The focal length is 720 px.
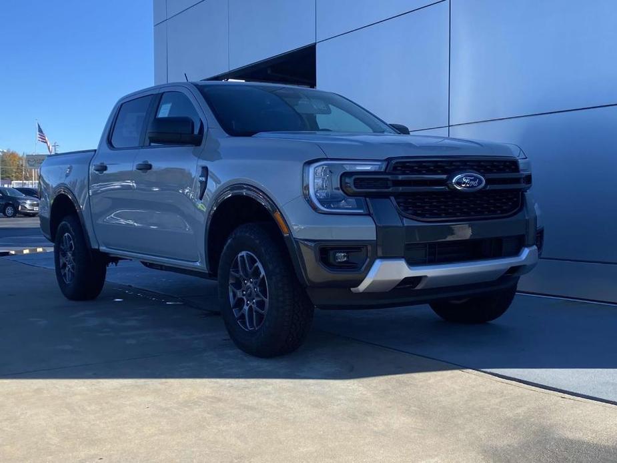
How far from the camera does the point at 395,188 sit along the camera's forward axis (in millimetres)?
4125

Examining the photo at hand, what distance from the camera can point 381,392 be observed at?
155 inches

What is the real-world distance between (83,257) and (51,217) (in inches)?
35.2

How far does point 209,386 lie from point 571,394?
198cm

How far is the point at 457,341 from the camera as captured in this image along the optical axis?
510 centimetres

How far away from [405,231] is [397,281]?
0.29 meters

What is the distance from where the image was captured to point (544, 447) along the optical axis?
3123 mm

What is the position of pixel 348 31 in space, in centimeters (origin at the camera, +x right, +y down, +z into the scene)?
(56, -282, 1013)

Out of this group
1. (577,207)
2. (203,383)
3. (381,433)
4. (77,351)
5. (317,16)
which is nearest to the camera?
(381,433)

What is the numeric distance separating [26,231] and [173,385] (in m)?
18.9

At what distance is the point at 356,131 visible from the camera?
5.66 metres

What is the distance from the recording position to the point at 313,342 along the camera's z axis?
5.11 metres

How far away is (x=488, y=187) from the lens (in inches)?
177

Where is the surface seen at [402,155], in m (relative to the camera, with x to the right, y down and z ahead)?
(0.55, -0.45, 4.20)

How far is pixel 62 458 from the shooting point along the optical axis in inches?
120

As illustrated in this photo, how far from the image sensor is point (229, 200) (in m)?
4.79

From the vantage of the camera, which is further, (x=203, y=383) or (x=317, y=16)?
(x=317, y=16)

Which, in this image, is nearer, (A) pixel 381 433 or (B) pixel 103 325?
(A) pixel 381 433

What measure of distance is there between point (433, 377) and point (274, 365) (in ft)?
3.24

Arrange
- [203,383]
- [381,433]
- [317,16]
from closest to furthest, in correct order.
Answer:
[381,433]
[203,383]
[317,16]

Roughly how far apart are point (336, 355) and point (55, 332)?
7.62 feet

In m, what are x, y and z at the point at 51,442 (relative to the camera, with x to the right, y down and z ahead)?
(-1.16, 0.95, 3.23)

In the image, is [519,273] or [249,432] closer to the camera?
[249,432]
